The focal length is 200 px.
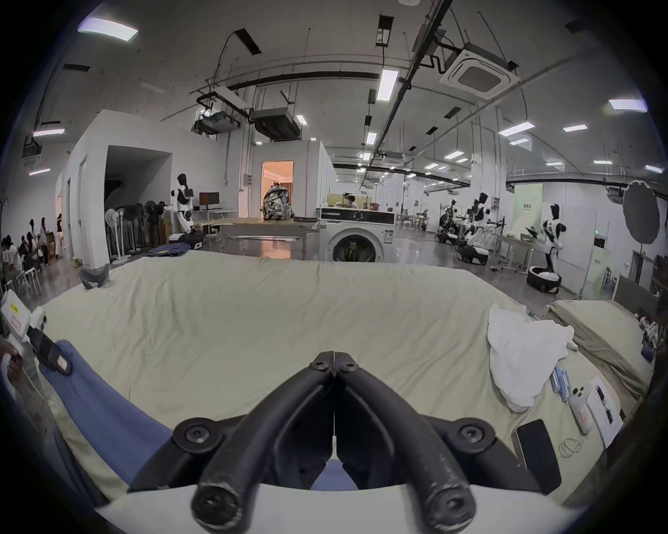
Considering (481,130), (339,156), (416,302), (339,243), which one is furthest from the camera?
(339,156)

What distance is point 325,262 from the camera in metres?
0.997

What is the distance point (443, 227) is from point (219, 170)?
7.979 metres

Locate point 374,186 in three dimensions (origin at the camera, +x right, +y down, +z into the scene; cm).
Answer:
(156.4, -309.8, 711.9)

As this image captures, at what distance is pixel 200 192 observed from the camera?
4.372 metres

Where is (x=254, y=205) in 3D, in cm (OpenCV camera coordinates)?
(-276.3, -212.2, 628.7)

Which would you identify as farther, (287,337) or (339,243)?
(339,243)

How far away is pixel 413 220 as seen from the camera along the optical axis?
692.8 cm

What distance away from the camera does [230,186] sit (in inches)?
212.77

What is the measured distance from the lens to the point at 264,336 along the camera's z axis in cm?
41.8

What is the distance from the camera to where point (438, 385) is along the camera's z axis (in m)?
0.288

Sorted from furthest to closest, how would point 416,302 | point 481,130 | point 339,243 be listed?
point 481,130 → point 339,243 → point 416,302

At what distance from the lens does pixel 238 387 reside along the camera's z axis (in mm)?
278

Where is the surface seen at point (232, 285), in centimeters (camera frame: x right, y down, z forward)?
(-36.8, 6.6, 65.8)

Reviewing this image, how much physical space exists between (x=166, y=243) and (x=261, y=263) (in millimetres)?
4657

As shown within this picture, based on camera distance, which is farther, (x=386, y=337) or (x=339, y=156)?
(x=339, y=156)

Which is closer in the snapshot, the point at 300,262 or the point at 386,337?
the point at 386,337

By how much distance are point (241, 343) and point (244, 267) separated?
0.540 metres

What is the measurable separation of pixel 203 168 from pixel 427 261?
646.6 centimetres

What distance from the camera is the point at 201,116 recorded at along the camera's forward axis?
3.754 meters

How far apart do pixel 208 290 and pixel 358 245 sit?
4.032ft

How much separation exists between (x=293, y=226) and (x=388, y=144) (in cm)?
764.8

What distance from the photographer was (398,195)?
277.86 inches
